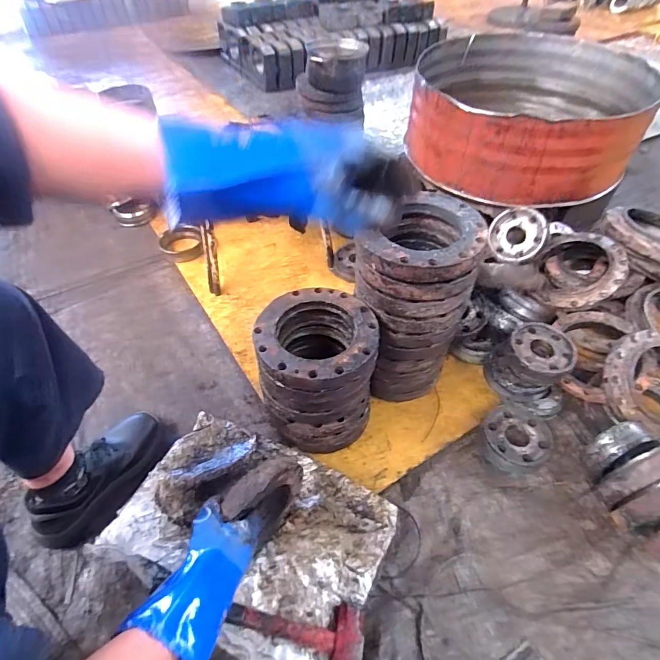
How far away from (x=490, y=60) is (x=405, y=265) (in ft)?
3.148

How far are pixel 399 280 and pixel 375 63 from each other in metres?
1.972

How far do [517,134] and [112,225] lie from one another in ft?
3.891

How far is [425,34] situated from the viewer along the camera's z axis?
6.851 feet

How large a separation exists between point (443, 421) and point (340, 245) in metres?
0.596

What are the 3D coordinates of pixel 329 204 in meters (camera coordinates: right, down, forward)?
(-0.001, -0.107, 0.346)

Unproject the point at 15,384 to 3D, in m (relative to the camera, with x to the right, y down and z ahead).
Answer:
(-0.347, 0.061, 0.433)

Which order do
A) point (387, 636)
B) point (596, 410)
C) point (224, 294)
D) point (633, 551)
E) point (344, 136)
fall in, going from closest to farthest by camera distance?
point (344, 136), point (387, 636), point (633, 551), point (596, 410), point (224, 294)

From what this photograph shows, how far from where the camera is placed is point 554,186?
920mm

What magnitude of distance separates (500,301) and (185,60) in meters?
2.372

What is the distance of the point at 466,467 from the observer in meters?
0.773

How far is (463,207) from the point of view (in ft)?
2.194

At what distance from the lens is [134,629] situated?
14.81 inches

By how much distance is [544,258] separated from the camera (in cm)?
99.0

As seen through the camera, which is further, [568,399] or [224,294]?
[224,294]

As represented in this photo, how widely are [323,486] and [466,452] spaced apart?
0.289 metres

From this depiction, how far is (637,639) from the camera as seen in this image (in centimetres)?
61.2

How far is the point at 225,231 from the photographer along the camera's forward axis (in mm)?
1226

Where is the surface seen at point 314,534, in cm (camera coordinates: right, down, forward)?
(-2.7, 34.7, 68.1)

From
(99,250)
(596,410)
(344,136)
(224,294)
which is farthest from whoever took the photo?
(99,250)

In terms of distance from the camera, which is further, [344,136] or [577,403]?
[577,403]

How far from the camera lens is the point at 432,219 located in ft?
2.328

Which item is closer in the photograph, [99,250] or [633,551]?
[633,551]
